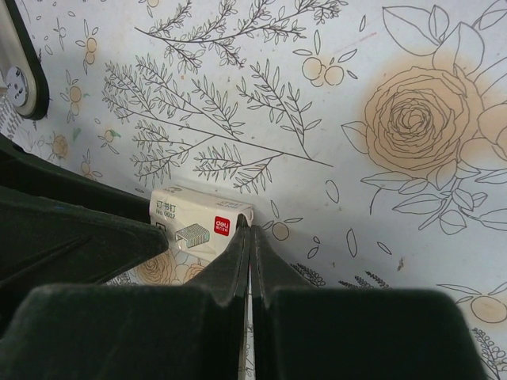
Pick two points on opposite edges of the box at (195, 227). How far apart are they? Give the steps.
Actual span: about 3.2 cm
Edges: (189, 253), (205, 194)
Apparent span = sqrt((205 - 189)^2 + (253 - 194)^2) = 61 px
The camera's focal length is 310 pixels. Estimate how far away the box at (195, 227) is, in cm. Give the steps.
Depth = focal length * actual span / apparent span = 310 * 3.2 / 61 = 16.3 cm
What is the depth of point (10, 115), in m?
0.258
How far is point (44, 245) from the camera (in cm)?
13.4
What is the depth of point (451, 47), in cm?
11.0
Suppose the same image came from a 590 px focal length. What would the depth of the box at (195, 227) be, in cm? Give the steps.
Depth = focal length * actual span / apparent span = 590 * 3.2 / 61 = 31.0 cm
